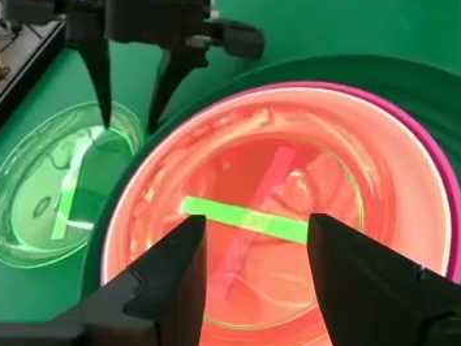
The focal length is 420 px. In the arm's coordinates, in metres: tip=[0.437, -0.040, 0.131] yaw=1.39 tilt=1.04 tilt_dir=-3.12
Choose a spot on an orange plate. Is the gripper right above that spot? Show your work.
Orange plate: pixel (292, 152)
Going straight down, the gripper lands at: (313, 340)
Offset right in the image: about 0.002 m
Offset up in the image: about 0.108 m
Image right, in the arm's axes = (cos(yaw), sin(yaw)) = (cos(1.39), sin(1.39)) = (0.180, 0.984)
Image up, in the arm's axes = (-sin(yaw), cos(yaw)) = (-0.984, 0.180)
Move = offset right * image right + offset up * image up = 0.002 * (0.180, 0.984) + 0.108 * (-0.984, 0.180) = (-0.106, 0.021) m
Goal = tip + move = (0.437, -0.040) + (-0.106, 0.021) = (0.331, -0.019) m
Length of the move = sqrt((-0.106)^2 + 0.021^2) = 0.108 m
Lined up (within 0.02 m)? 0.108 >= 0.02, so no
